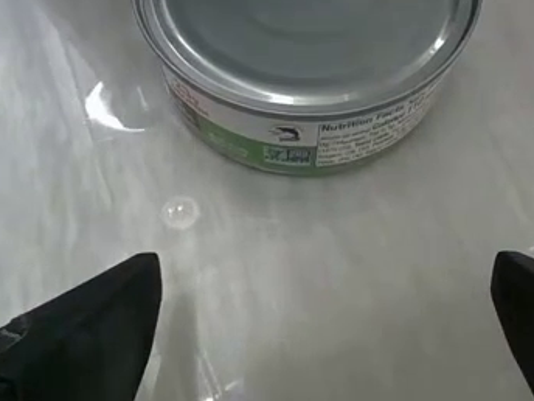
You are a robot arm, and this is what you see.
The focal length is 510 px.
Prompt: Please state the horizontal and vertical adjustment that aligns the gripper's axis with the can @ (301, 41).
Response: 0.8 centimetres to the left, 4.8 centimetres up.

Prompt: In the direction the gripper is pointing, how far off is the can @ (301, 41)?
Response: 3.4 centimetres.

